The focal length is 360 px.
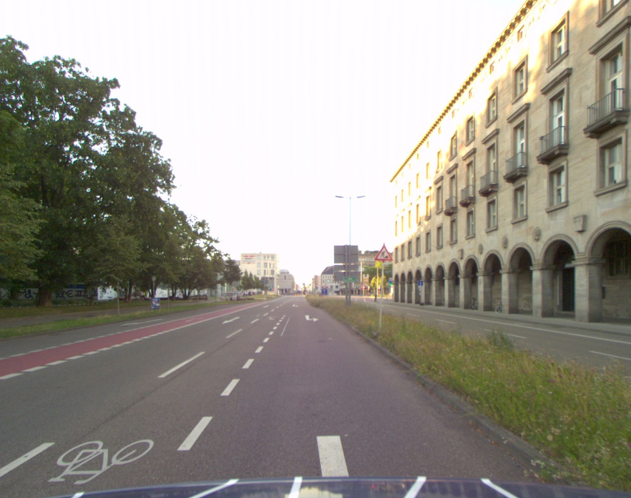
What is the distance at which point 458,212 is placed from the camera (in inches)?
1415

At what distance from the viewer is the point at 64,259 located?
23.5m

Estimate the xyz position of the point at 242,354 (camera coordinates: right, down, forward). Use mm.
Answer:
(-2035, 2900, 9555)

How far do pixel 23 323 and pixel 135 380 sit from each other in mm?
17356

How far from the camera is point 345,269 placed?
2932 cm

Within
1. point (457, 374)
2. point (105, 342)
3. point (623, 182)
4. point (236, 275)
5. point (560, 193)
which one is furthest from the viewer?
point (236, 275)

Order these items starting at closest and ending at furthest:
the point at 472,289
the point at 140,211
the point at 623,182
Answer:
the point at 623,182 → the point at 140,211 → the point at 472,289

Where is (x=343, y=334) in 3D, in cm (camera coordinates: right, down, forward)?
(99, 328, 1361)

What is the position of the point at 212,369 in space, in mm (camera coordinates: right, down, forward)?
(-2299, 2682, 7684)

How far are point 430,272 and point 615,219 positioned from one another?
87.8ft

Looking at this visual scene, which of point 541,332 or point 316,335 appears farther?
point 541,332

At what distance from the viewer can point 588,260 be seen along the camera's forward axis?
1942cm

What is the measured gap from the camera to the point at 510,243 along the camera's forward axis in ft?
88.0

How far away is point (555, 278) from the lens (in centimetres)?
2709

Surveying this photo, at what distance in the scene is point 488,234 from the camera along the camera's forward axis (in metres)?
30.0

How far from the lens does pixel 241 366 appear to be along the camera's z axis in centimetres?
798

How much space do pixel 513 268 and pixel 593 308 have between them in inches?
302

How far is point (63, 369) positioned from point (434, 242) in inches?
1551

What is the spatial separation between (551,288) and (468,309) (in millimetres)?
11052

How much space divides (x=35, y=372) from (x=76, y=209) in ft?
60.2

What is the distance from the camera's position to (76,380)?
6.90 meters

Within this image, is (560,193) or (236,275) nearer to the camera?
(560,193)
